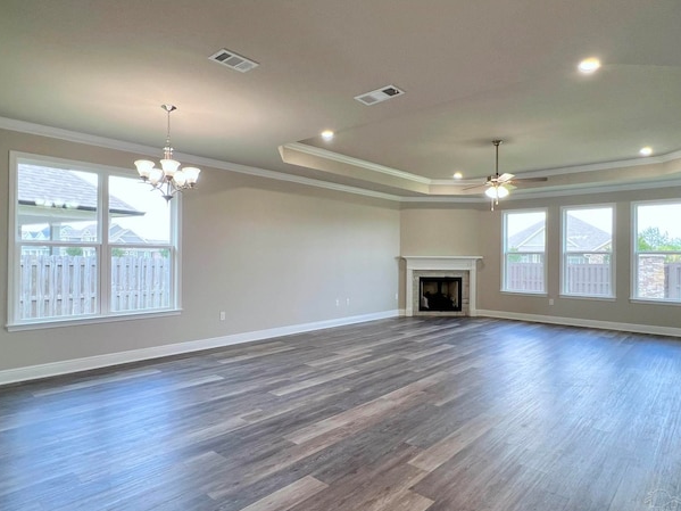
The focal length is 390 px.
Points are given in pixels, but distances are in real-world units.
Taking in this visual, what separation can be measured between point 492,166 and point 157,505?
6959 mm

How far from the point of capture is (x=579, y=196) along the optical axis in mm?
7971

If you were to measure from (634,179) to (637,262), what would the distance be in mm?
1587

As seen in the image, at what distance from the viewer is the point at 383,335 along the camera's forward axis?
6920mm

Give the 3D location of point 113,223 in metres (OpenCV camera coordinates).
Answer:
(-2.91, -0.41, 5.08)

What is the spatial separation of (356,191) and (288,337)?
3.33m

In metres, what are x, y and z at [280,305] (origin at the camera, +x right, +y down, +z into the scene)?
(-1.04, 0.87, 6.84)

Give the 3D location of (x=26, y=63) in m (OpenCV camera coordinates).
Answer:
(-2.37, -1.45, 3.00)

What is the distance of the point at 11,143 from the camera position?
14.2 ft

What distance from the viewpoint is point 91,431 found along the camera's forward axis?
3.10 metres

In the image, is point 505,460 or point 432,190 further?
point 432,190

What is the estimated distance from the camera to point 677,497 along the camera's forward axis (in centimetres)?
223

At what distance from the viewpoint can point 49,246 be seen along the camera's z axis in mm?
4578

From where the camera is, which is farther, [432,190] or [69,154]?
[432,190]

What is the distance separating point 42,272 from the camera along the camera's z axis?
14.9 ft

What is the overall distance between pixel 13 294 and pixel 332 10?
442cm

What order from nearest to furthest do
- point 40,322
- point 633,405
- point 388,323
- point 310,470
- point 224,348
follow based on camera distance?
point 310,470
point 633,405
point 40,322
point 224,348
point 388,323

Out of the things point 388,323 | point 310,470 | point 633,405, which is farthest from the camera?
point 388,323

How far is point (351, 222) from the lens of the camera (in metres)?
8.15

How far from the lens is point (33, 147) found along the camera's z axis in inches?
175

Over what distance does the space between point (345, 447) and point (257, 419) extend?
2.89ft

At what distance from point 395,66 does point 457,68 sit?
467 mm

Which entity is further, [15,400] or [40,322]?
[40,322]
